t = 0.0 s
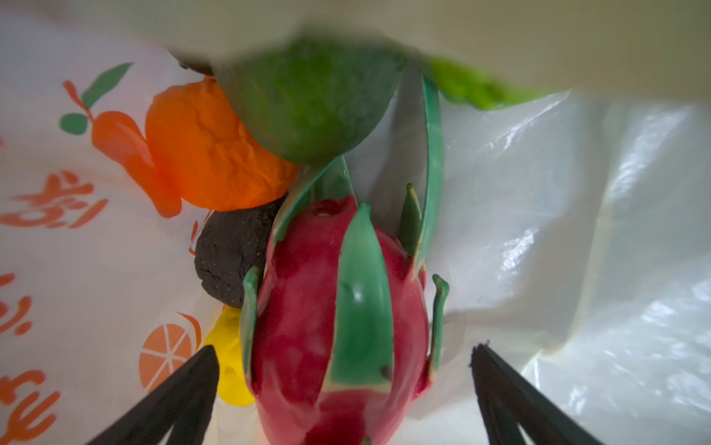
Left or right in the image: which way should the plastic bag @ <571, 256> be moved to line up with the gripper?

Left.

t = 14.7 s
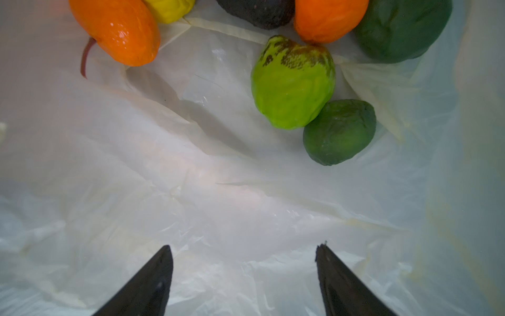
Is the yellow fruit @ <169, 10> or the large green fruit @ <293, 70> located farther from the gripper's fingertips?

The yellow fruit.

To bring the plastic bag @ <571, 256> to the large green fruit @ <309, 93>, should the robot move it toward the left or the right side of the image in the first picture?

Left.

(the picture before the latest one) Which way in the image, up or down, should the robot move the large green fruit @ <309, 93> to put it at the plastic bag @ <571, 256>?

Down.

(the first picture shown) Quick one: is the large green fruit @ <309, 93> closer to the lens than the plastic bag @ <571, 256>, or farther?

Closer.

